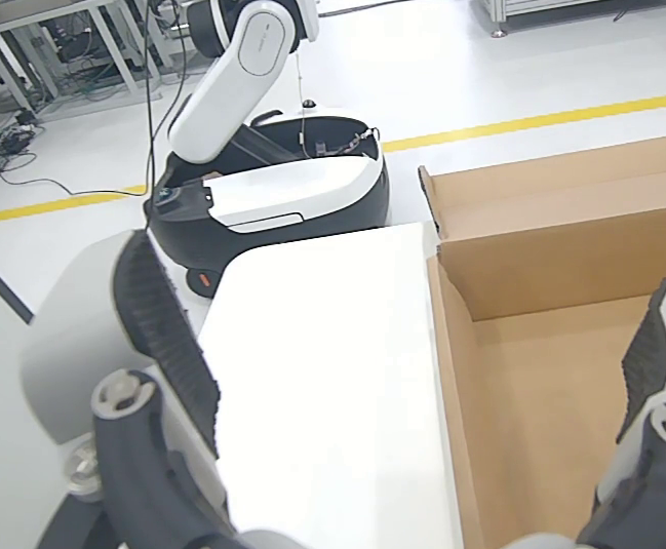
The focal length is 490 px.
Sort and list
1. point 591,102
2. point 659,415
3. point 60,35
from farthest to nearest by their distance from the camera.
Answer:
point 60,35
point 591,102
point 659,415

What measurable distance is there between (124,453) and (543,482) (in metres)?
0.243

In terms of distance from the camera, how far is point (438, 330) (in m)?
0.269

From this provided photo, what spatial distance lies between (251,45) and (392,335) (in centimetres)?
105.5

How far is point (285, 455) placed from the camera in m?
0.328

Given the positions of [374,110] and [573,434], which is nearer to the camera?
[573,434]

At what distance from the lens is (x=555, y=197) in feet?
1.436

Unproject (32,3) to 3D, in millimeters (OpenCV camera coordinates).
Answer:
(-1797, -1614, 3017)

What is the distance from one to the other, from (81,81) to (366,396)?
4101 millimetres

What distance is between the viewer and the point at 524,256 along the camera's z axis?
321 mm

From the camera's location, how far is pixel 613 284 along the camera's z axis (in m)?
0.324

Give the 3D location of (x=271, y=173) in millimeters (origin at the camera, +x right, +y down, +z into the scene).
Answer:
(-171, -283, 1405)

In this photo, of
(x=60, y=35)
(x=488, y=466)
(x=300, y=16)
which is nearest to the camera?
(x=488, y=466)

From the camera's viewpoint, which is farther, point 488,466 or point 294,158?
point 294,158

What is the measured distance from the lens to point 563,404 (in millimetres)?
282

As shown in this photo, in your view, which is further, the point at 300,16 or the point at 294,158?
the point at 294,158

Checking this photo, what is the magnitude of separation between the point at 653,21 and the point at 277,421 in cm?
304.9

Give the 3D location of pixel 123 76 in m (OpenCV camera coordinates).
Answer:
(-1.334, -1.264, 3.239)

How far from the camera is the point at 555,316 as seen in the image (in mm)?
334

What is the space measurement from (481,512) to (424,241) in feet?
0.921

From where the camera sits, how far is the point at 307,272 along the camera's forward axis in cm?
44.9

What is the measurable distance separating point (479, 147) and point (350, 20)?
6.819 feet

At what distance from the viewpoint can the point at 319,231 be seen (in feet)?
4.367
